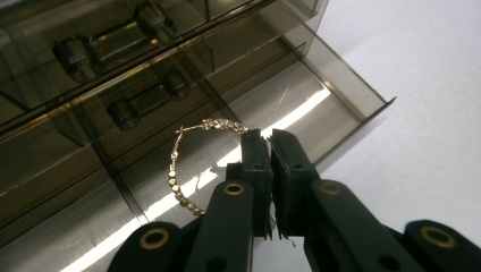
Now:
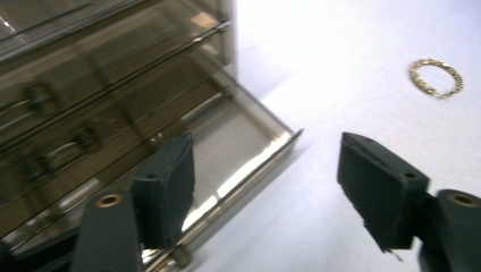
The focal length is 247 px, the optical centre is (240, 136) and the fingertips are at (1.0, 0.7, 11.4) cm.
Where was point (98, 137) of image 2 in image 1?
[187, 83]
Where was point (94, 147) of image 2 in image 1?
[182, 93]
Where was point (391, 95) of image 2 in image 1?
[473, 71]
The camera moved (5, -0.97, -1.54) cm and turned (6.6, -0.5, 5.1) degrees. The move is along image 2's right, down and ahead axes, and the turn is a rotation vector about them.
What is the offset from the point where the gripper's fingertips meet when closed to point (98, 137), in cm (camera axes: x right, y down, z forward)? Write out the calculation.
Same point in image 1: (187, 83)
Lens distortion: small
Without the rotation = (187, 83) rotated by (-6.6, 0.5, -5.1) degrees = (187, 117)
Shift in x = 187 - 98 = 89 px
Pixels from centre = 187 - 240 = -53 px
Depth = (focal length * move right - pixels from centre * move ahead) / shift = (247 * 5 - (-53) * (-1.54)) / 89 = (1235 - 81.62) / 89 = 1153.38 / 89 = 13.0 cm
Right of the camera = (x - centre x) * depth / focal length = (98 - 240) * 13.0 / 247 = -7.5 cm
Down from the camera = (y - centre y) * depth / focal length = (137 - 136) * 13.0 / 247 = 0.1 cm
From the fingertips = (right, down, depth) - fingertips = (-7.5, 0.1, 13.0) - (1.0, 0.7, 11.4) = (-8.5, -0.6, 1.6) cm
Between the fingers? no
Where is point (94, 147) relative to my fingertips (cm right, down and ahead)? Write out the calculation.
Same point in image 1: (182, 93)
Lens distortion: small
Without the rotation = (182, 93) rotated by (-6.6, 0.5, -5.1) degrees = (183, 127)
Shift in x = 183 - 94 = 89 px
Pixels from centre = 183 - 240 = -57 px
Depth = (focal length * move right - pixels from centre * move ahead) / shift = (247 * 5 - (-57) * (-1.54)) / 89 = (1235 - 87.78) / 89 = 1147.22 / 89 = 12.9 cm
Right of the camera = (x - centre x) * depth / focal length = (94 - 240) * 12.9 / 247 = -7.6 cm
Down from the camera = (y - centre y) * depth / focal length = (147 - 136) * 12.9 / 247 = 0.6 cm
From the fingertips = (right, down, depth) - fingertips = (-7.6, 0.6, 12.9) - (1.0, 0.7, 11.4) = (-8.6, -0.1, 1.5) cm
Between the fingers? no
